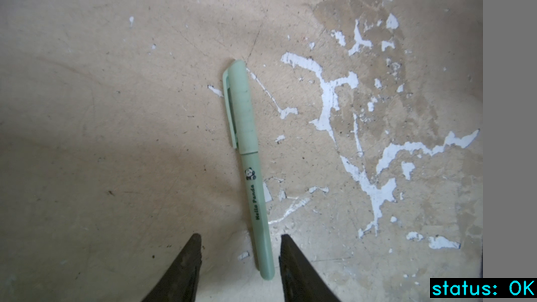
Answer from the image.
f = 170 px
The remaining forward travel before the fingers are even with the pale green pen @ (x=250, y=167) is 3 cm.
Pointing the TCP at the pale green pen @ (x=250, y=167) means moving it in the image up.
